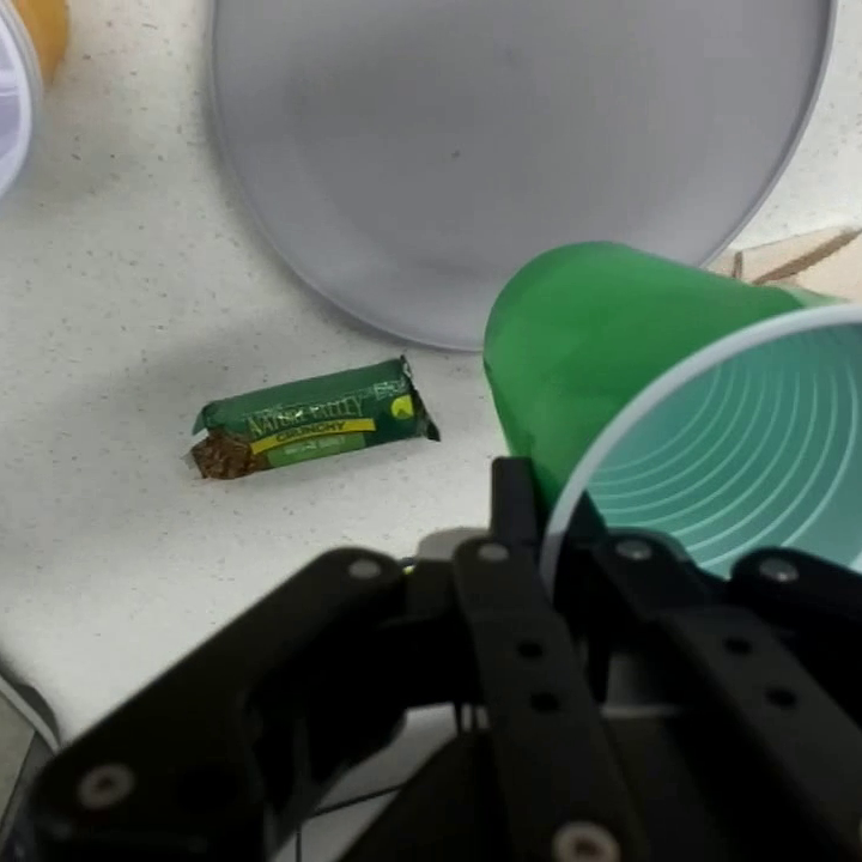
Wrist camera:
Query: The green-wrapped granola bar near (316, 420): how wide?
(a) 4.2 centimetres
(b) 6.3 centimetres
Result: a
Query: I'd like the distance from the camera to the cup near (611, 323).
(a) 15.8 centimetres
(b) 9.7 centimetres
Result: a
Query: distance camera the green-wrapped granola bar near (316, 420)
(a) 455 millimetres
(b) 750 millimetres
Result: a
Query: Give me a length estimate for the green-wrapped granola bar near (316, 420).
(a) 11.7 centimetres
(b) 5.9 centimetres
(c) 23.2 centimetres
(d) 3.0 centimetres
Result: a
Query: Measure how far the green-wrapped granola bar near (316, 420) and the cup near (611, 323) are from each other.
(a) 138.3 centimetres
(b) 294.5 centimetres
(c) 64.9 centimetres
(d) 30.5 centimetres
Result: d
